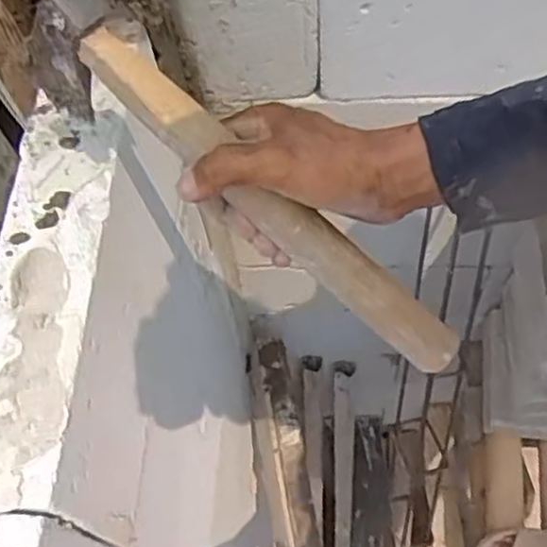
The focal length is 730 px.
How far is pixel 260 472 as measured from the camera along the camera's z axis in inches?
57.48

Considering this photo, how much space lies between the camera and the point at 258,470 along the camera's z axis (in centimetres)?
145.7

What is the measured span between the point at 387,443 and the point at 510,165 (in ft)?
5.830

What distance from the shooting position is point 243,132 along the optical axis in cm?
42.4

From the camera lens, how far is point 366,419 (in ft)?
6.522

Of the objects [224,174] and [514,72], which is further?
[514,72]

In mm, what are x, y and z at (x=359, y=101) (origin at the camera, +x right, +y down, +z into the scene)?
(95, -191, 794)

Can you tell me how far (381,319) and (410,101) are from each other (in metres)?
0.423

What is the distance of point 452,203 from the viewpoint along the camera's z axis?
1.361 feet

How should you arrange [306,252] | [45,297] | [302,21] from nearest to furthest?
1. [306,252]
2. [45,297]
3. [302,21]

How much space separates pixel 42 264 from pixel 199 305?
728 millimetres

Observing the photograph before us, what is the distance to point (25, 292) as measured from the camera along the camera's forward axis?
0.501 m

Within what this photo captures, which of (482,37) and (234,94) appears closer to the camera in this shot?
(482,37)

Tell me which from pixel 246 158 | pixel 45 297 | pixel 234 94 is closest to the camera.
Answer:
pixel 246 158

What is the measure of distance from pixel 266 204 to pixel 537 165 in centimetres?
15.2

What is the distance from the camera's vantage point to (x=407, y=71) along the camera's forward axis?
2.450 feet

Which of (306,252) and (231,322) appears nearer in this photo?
(306,252)

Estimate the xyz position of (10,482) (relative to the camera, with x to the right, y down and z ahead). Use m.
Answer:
(-0.156, 0.124, 0.442)

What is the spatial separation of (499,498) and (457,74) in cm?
87.7

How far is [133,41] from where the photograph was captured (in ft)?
1.988

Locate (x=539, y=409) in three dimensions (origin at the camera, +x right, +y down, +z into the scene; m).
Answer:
(0.389, 0.197, 1.062)

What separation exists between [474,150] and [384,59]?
37.8cm

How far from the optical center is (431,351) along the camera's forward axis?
44.4cm
